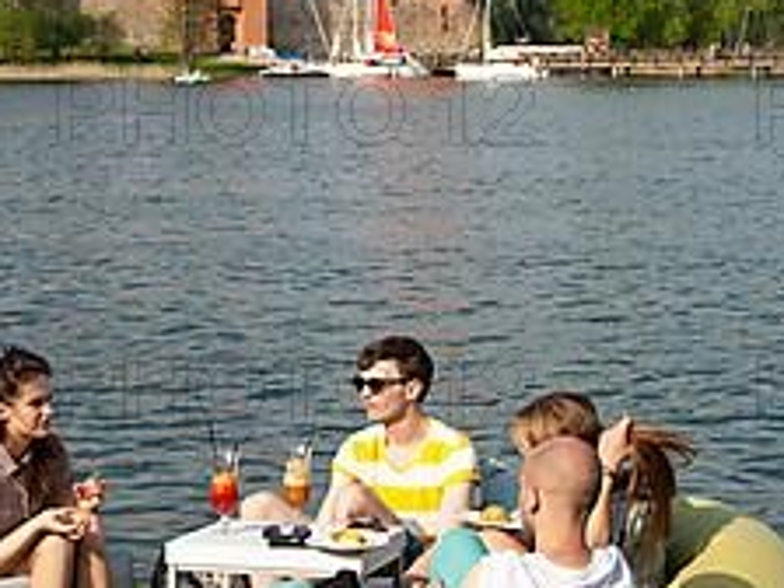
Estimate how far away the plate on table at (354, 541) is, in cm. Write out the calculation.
Opposite edges: (310, 541), (388, 540)
Real size ~ 23.2 cm
Size in pixels = sqrt((388 - 310)**2 + (541 - 540)**2) = 78 px
Focal length ~ 2200 px
Distance = focal length * real size / size in pixels = 2200 * 23.2 / 78 = 654.4 cm
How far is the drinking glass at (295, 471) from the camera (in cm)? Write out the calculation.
Opposite edges: (304, 440), (301, 509)
Real size ~ 23.1 cm
Size in pixels = sqrt((304 - 301)**2 + (509 - 440)**2) = 69 px
Distance = focal length * real size / size in pixels = 2200 * 23.1 / 69 = 736.5 cm
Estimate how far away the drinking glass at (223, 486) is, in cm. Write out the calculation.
Opposite edges: (226, 446), (222, 519)
Real size ~ 23.3 cm
Size in pixels = sqrt((226 - 222)**2 + (519 - 446)**2) = 73 px
Distance = focal length * real size / size in pixels = 2200 * 23.3 / 73 = 702.2 cm
